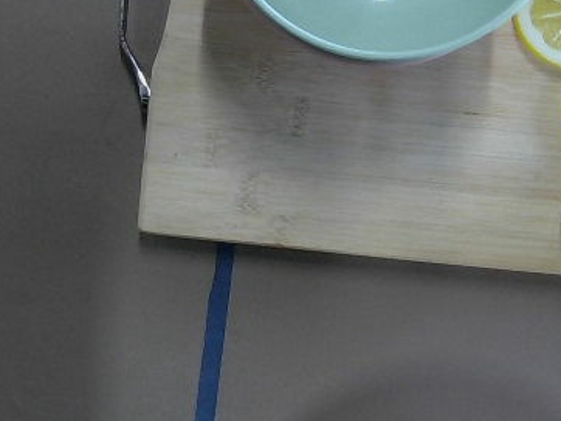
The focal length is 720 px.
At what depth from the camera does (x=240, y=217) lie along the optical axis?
0.341 metres

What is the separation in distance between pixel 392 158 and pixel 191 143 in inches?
3.80

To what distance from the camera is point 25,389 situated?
345 millimetres

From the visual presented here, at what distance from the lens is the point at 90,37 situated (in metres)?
0.338

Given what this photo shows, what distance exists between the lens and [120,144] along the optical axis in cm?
34.2

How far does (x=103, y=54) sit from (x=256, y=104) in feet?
0.258

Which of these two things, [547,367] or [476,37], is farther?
[547,367]

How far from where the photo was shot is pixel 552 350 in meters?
0.368

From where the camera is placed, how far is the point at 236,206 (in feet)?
1.117

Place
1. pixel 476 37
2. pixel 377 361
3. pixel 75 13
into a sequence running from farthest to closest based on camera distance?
pixel 377 361 → pixel 75 13 → pixel 476 37

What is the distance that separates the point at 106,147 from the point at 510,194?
0.196m

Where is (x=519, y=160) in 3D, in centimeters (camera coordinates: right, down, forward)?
(11.4, -2.4, 35.3)

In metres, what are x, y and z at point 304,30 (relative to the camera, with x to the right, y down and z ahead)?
(0.009, -0.069, 0.272)

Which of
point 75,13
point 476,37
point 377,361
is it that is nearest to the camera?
point 476,37

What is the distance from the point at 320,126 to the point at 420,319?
0.108 m

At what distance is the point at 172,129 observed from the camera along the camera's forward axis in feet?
1.099

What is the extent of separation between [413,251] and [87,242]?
15.7 centimetres

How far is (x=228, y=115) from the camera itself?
0.337m

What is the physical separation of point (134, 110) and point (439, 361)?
0.194m

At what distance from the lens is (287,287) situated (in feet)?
1.160

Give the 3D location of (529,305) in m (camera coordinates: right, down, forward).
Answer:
(0.122, 0.047, 0.365)

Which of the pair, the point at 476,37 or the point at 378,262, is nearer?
the point at 476,37

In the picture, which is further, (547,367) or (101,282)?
(547,367)
